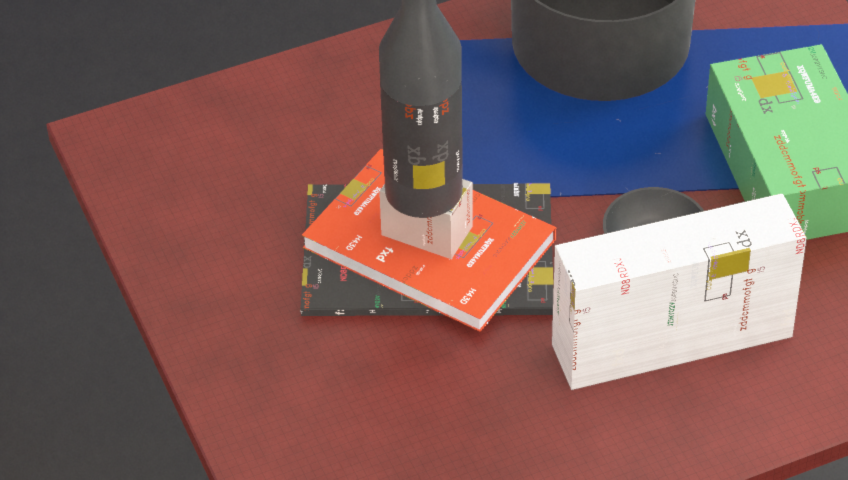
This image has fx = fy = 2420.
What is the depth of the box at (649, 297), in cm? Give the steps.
Real size ≈ 23.9 cm
Opposite edges: (553, 319), (802, 263)
Size in the image = √((802 − 553)² + (319 − 263)²) = 255 px
Depth = focal length × real size / size in the image = 2420 × 23.9 / 255 = 226.8 cm
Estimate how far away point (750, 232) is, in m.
2.25
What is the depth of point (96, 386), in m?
3.13
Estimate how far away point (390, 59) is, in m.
2.20
